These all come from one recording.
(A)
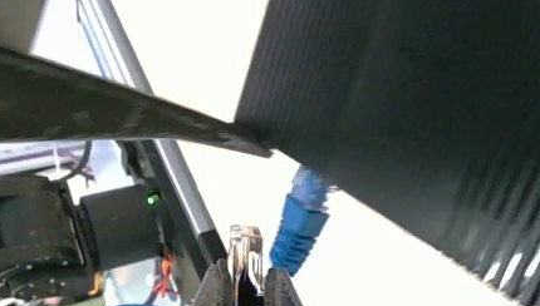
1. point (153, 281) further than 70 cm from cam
no
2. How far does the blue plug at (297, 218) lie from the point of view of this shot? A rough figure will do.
Its depth is about 15 cm.
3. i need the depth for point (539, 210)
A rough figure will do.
It's about 9 cm away.
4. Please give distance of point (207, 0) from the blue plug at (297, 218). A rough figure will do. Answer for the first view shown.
Looks like 19 cm.
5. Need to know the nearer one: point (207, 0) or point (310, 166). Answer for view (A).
That's point (310, 166).
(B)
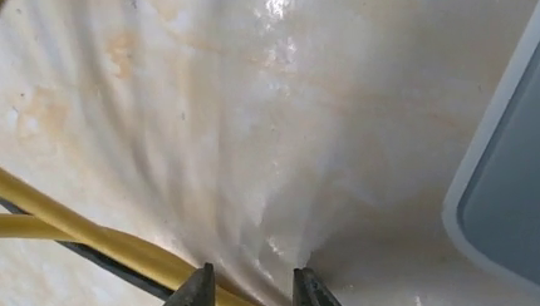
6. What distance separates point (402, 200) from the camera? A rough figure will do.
It's about 12 cm away.
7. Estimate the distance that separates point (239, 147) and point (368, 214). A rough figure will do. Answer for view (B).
Around 4 cm, point to point.
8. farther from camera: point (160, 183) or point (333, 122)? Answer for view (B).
Point (160, 183).
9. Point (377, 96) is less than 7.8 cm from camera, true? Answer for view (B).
no
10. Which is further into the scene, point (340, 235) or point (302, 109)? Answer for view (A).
It's point (340, 235).
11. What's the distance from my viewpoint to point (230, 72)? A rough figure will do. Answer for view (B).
The depth is 13 cm.
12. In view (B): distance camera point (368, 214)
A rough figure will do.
13 cm, roughly.
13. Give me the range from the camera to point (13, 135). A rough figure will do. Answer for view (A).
Looks like 11 cm.
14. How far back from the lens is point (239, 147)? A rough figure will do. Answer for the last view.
About 14 cm.
